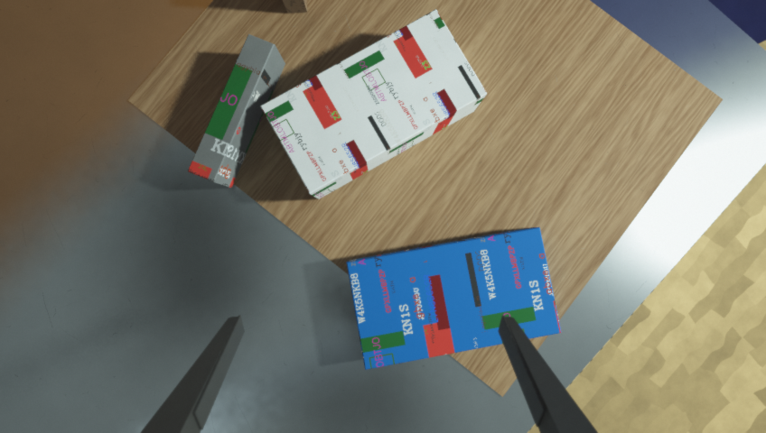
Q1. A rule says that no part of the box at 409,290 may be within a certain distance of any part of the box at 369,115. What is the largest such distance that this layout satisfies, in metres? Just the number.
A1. 0.06

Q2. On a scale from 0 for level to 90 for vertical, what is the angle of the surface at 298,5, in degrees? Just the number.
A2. 90

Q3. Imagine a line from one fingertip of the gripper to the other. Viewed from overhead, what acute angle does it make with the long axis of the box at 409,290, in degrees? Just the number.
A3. 11

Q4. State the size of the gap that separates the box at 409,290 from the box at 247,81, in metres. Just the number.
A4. 0.11

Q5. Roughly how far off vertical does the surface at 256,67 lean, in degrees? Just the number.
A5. 90

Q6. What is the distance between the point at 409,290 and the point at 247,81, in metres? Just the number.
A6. 0.20

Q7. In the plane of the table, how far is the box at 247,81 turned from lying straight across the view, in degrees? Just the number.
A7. 68

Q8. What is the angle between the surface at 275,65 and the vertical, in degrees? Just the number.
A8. 0

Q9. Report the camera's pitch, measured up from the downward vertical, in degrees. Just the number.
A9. 3

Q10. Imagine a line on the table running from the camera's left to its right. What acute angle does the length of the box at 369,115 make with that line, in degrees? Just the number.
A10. 30

